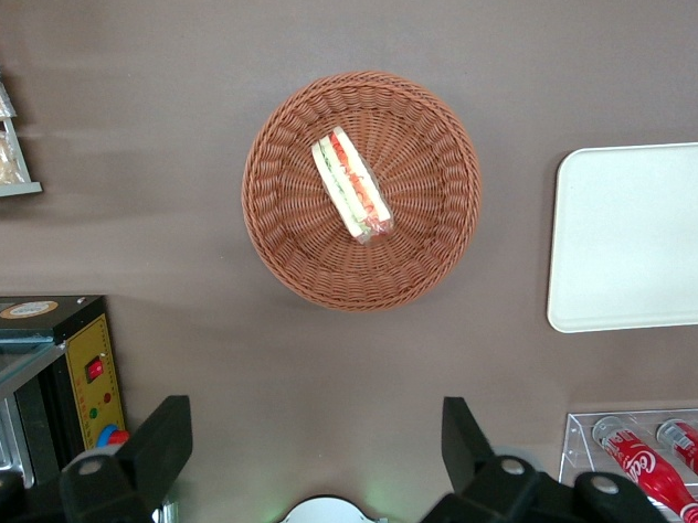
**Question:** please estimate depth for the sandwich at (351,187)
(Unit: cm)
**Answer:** Somewhere near 47.9 centimeters.

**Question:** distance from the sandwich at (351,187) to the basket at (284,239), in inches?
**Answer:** Close to 5.5 inches.

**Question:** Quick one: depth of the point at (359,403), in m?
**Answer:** I'd estimate 0.664 meters.

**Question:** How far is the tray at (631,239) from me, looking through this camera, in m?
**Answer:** It's about 0.604 meters away.

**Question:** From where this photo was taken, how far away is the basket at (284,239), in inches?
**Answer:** 22.5 inches.

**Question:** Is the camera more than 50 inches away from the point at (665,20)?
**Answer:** no

